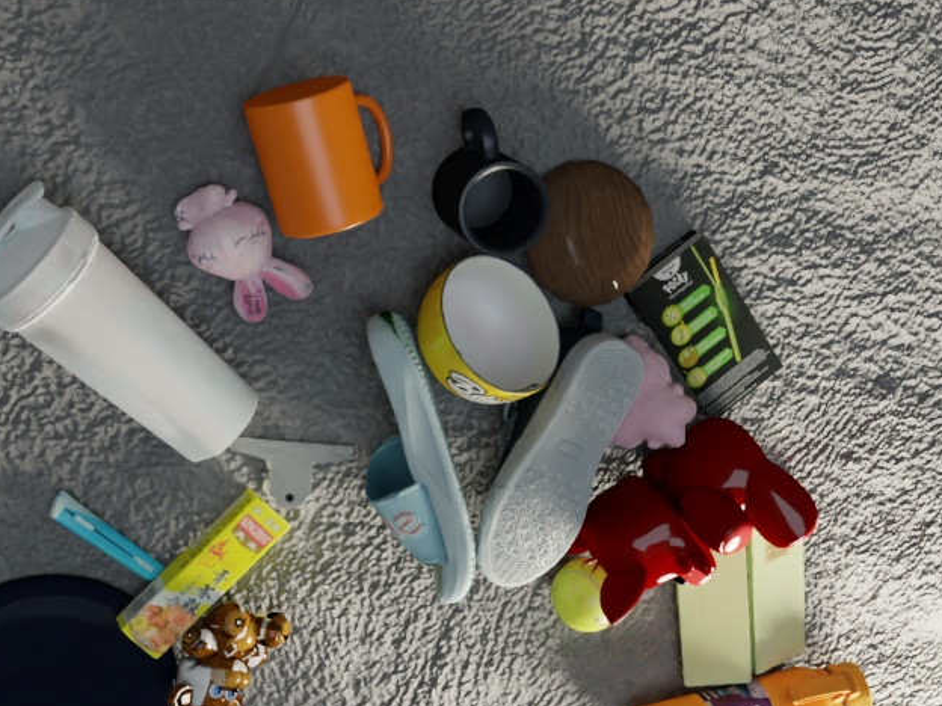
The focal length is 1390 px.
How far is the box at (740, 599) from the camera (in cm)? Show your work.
Endpoints: (750, 535), (750, 678)
Actual size: about 13.3 cm
Apparent size = 678 - 535 = 143 px
Distance = focal length * actual size / apparent size = 1390 * 13.3 / 143 = 129.3 cm
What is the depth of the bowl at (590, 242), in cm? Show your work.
Endpoints: (590, 160), (590, 306)
Actual size: about 11.7 cm
Apparent size = 306 - 160 = 146 px
Distance = focal length * actual size / apparent size = 1390 * 11.7 / 146 = 111.4 cm
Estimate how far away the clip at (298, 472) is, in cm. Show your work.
Endpoints: (229, 447), (351, 457)
Actual size: about 9.8 cm
Apparent size = sqrt((351 - 229)^2 + (457 - 447)^2) = 122 px
Distance = focal length * actual size / apparent size = 1390 * 9.8 / 122 = 111.7 cm
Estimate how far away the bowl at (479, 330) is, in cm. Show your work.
Endpoints: (487, 256), (487, 405)
Actual size: about 11.7 cm
Apparent size = 405 - 256 = 149 px
Distance = focal length * actual size / apparent size = 1390 * 11.7 / 149 = 109.1 cm
